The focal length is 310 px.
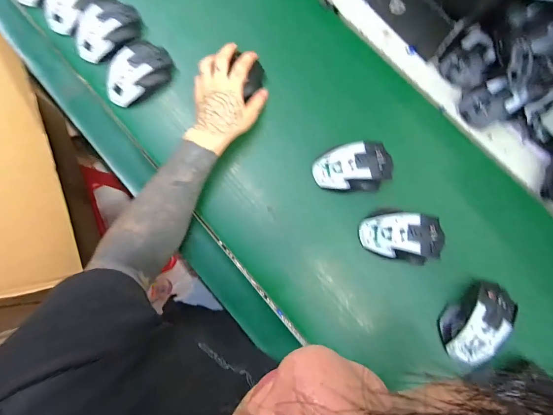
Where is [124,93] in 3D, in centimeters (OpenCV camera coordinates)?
(-23.9, -17.9, 48.7)

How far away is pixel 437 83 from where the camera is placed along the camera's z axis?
19.81 inches

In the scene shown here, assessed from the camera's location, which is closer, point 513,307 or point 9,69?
point 513,307

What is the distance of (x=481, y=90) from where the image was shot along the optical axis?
1.576 ft

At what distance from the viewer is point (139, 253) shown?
1.231ft

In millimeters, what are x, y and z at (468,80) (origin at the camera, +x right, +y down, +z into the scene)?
(302, -200, 485)

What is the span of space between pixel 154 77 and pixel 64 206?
25.6 centimetres

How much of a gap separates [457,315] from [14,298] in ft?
1.943

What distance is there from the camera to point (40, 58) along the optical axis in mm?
507

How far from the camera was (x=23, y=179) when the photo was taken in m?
0.467

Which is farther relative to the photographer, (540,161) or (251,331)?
(540,161)

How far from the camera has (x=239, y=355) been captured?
510 millimetres

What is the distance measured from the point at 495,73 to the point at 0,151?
2.477 ft

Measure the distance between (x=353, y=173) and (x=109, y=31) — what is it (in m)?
0.447

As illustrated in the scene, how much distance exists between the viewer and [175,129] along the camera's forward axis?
0.550 meters

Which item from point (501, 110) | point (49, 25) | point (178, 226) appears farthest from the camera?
point (49, 25)

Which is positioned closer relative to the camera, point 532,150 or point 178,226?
point 178,226

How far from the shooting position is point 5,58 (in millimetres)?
540

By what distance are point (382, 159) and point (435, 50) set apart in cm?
21.1

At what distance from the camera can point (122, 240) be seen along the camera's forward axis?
375 mm

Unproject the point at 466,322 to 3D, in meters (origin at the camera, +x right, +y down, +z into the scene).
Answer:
(0.255, 0.155, 0.415)

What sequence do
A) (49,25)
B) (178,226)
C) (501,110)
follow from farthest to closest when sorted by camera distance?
(49,25) > (501,110) > (178,226)

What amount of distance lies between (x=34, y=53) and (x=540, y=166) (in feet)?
2.708
